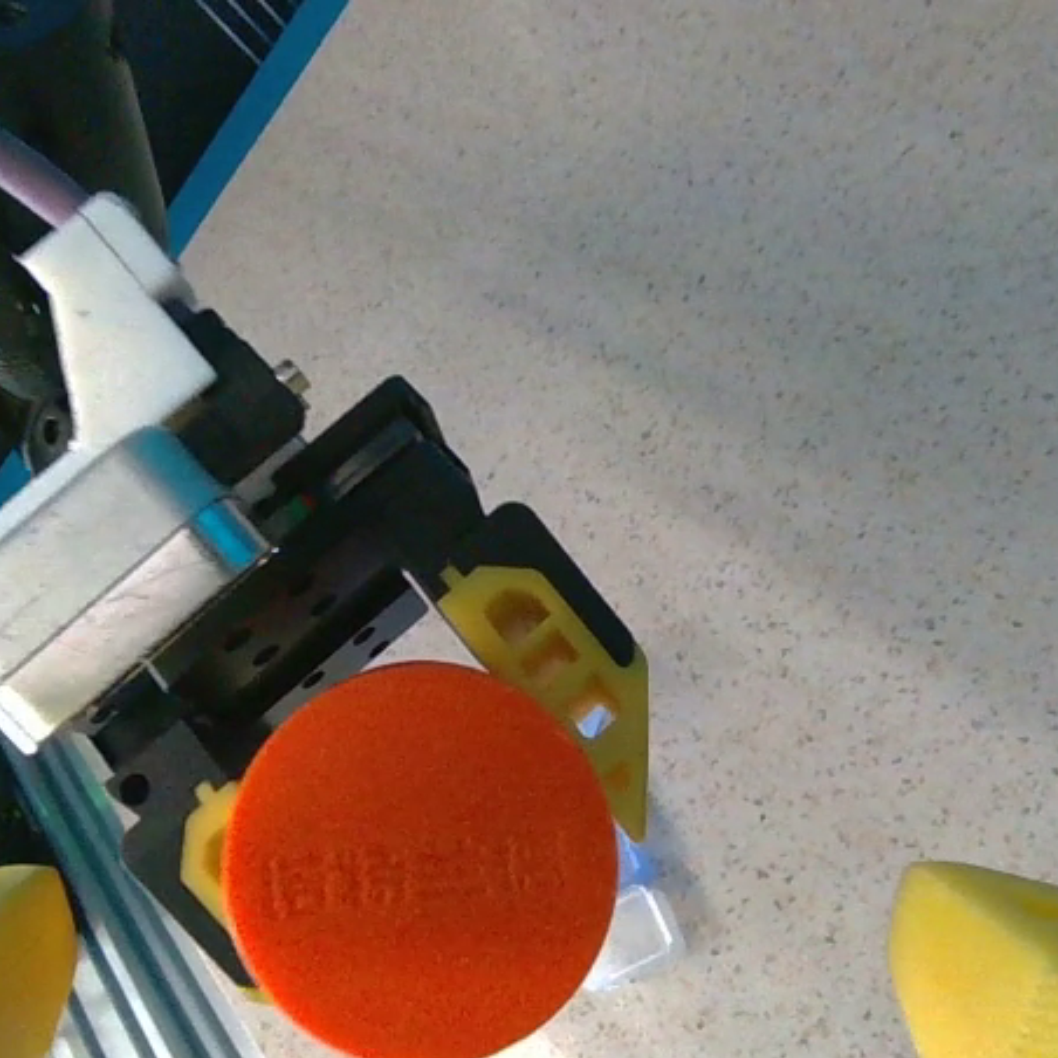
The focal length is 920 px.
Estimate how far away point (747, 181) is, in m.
0.451
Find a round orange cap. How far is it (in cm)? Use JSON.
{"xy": [422, 864], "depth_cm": 11.3}
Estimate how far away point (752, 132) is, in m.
0.459
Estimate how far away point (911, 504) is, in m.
0.361
